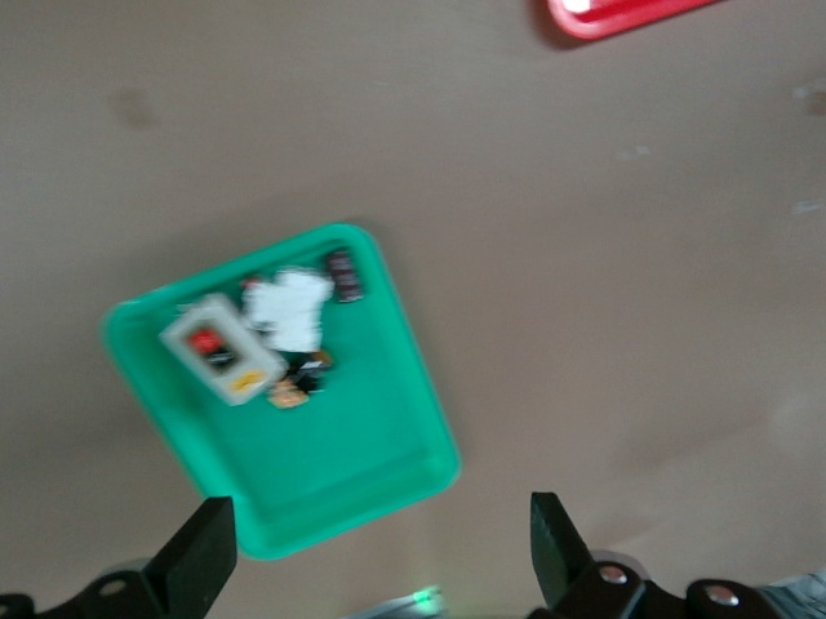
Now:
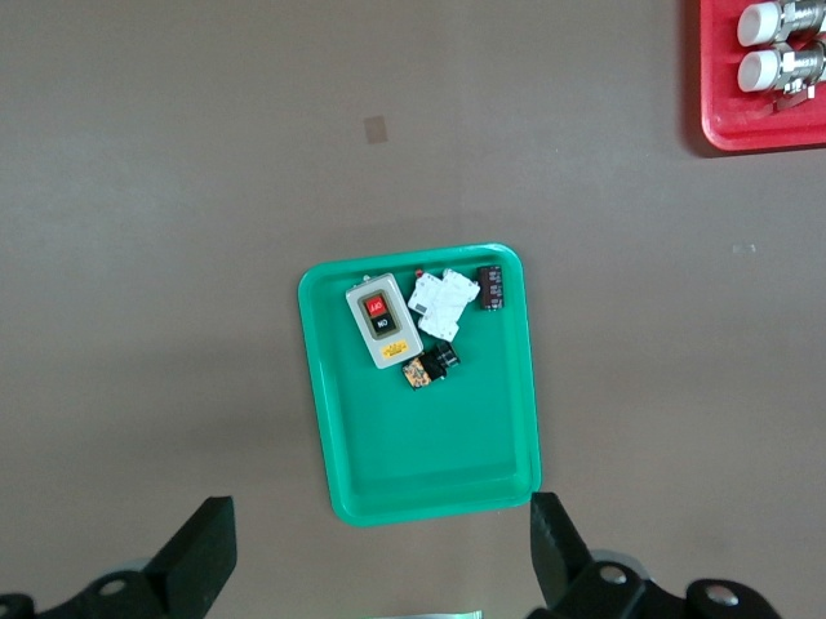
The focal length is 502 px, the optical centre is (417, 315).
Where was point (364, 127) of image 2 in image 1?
[117, 109]
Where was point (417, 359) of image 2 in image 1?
[281, 379]
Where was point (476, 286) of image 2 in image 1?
[328, 280]
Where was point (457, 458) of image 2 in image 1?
[364, 460]
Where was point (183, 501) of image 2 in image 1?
[73, 587]
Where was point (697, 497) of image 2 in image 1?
[623, 424]
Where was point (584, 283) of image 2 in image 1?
[455, 238]
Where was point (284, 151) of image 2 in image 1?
[18, 167]
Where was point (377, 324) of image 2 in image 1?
[215, 360]
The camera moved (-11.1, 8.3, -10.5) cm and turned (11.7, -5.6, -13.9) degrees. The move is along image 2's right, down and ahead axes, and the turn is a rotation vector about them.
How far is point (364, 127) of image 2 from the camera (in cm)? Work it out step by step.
Match in image 1: (117, 109)
Lens distortion: small
Corrected for the turn = (117, 109) rotated by (-11.7, 5.6, 13.9) degrees = (237, 175)
Parallax in x = 237 - 364 = -127 px
Pixels from centre = 237 - 417 = -180 px
Depth = (focal length * move right - pixels from centre * move ahead) / parallax = (502 * (-11.1) - (-180) * (-10.5)) / (-127) = (-5572.2 - 1890) / (-127) = -7462.2 / (-127) = 58.8 cm
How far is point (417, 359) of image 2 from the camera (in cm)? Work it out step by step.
Match in image 1: (281, 379)
Lens distortion: small
Corrected for the turn = (281, 379) rotated by (-11.7, 5.6, 13.9) degrees = (304, 454)
Parallax in x = 304 - 417 = -113 px
Pixels from centre = 304 - 417 = -113 px
Depth = (focal length * move right - pixels from centre * move ahead) / parallax = (502 * (-11.1) - (-113) * (-10.5)) / (-113) = (-5572.2 - 1186.5) / (-113) = -6758.7 / (-113) = 59.8 cm
